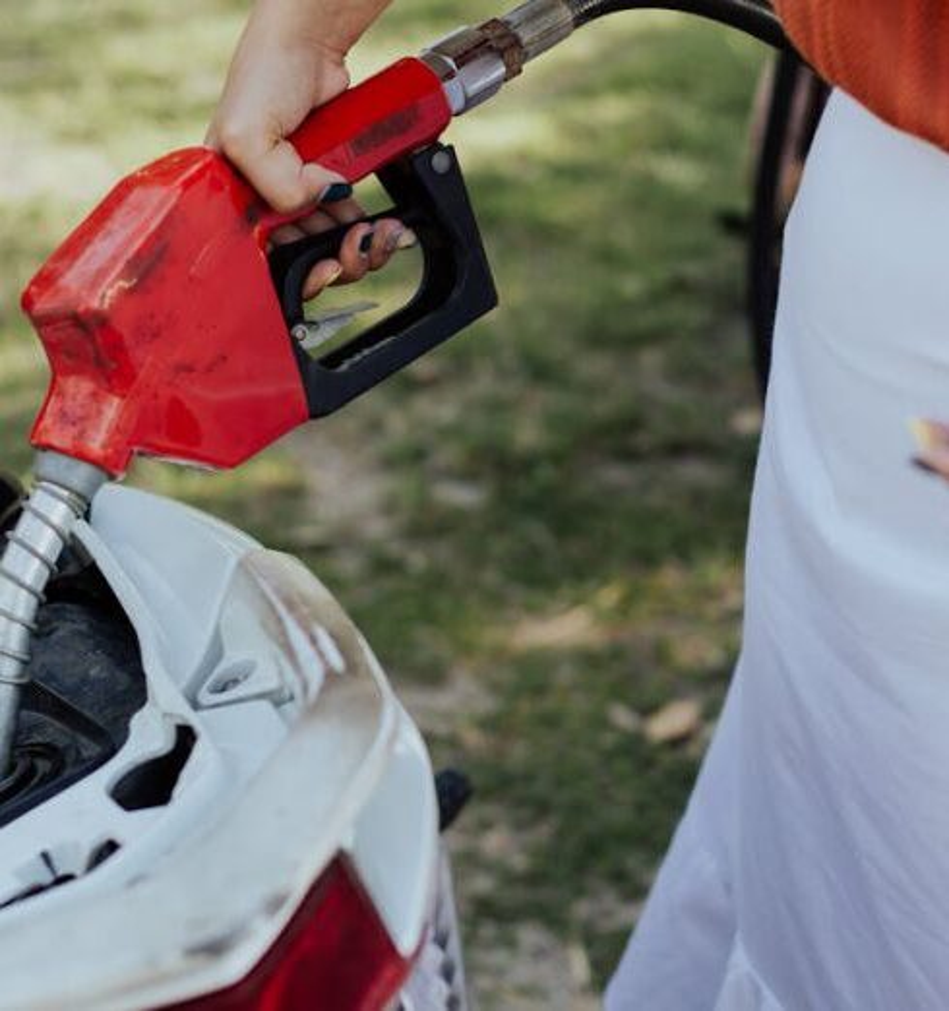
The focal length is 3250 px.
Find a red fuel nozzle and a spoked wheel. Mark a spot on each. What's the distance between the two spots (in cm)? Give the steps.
Red fuel nozzle: at (198, 295), depth ≈ 156.6 cm
Spoked wheel: at (775, 184), depth ≈ 278.7 cm
Difference across the image ≈ 42.8 cm
Depth difference = 278.7 - 156.6 = 122.1 cm
Total distance = √(difference across the image² + depth difference²) = √(42.8² + 122.1²) = 129.4 cm
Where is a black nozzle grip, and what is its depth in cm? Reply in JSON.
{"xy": [428, 305], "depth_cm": 177.4}
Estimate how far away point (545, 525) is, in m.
3.002
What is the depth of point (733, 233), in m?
3.731
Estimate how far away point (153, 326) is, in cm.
154.3
